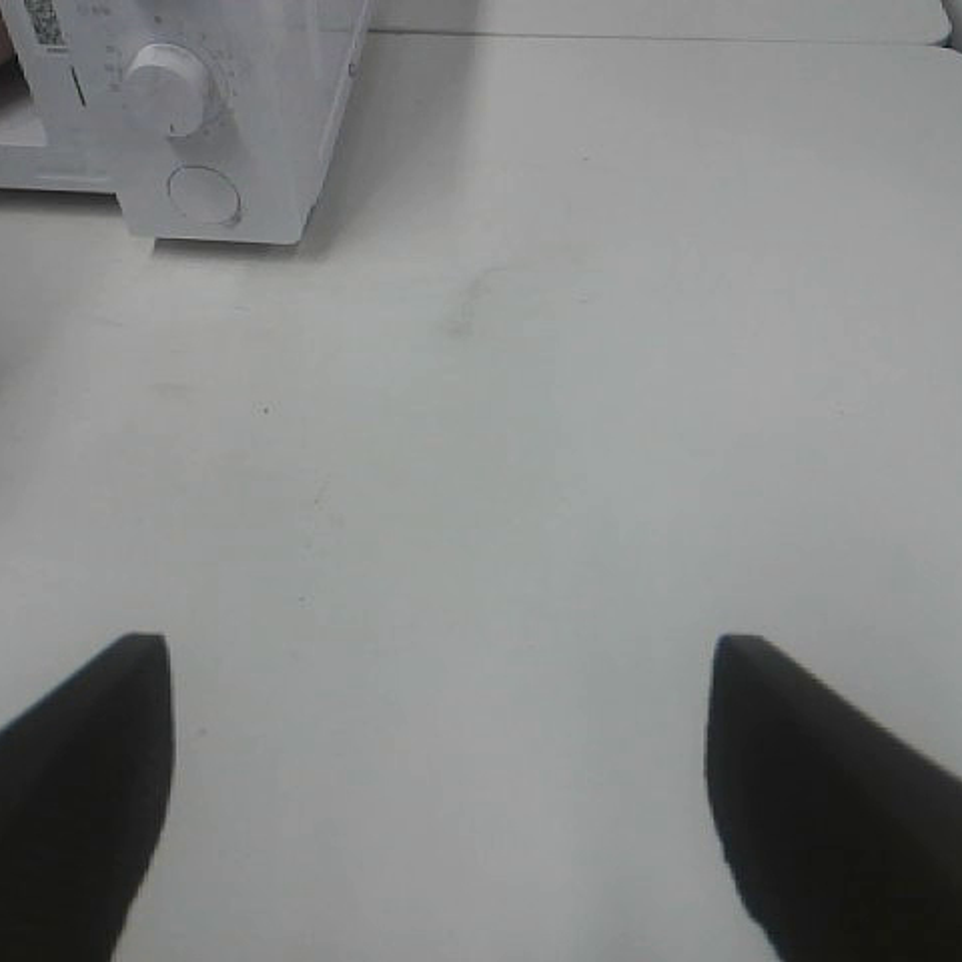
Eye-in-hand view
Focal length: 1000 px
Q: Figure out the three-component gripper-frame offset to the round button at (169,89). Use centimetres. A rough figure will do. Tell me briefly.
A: It needs 11 cm to the left, 6 cm up and 36 cm forward.
